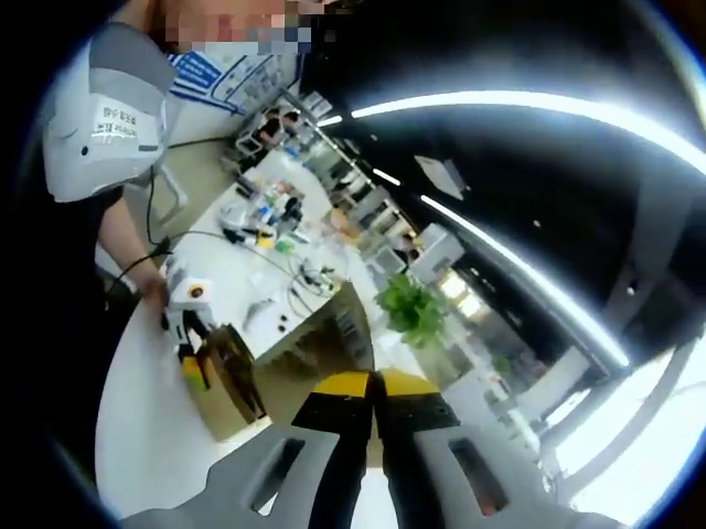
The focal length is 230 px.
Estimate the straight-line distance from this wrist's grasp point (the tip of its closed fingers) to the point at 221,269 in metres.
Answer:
0.582

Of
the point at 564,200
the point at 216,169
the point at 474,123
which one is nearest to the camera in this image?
the point at 564,200

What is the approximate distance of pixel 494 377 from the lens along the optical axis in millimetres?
3141

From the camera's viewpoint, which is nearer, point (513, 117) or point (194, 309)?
point (194, 309)

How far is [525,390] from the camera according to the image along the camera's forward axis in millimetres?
3740

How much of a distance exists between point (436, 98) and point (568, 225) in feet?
6.895

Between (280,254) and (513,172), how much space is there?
2802mm

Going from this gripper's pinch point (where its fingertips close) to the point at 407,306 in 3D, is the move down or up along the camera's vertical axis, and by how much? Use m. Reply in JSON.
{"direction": "down", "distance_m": 0.109}

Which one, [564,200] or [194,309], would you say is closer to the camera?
[194,309]

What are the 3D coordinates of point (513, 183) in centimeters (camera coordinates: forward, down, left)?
(250.2, -106.8, -186.1)

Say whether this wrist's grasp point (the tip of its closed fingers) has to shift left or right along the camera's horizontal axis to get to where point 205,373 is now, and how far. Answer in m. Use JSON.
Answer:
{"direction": "left", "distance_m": 0.230}

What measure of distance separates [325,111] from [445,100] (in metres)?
4.149

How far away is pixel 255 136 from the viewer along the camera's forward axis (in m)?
3.209

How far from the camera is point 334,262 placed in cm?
131.2

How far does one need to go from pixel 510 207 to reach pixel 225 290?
3607 millimetres

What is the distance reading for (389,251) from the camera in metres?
3.534

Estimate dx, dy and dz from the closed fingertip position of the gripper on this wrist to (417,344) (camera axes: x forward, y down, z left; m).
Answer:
(0.810, 0.278, -0.188)

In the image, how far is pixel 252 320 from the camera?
0.502 m

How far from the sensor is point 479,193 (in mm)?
3507

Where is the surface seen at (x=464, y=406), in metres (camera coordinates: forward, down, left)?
(0.948, 0.703, -0.473)

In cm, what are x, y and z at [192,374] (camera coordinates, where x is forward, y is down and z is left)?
(22.2, 14.7, 24.0)

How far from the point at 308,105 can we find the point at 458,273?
5730mm

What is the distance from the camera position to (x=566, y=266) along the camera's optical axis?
8.123ft

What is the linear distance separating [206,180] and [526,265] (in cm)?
517.2

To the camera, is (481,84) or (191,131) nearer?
(481,84)

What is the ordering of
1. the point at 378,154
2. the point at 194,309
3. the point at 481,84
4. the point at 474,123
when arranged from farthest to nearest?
the point at 378,154 > the point at 474,123 > the point at 481,84 > the point at 194,309

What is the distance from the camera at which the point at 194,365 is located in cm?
23.1
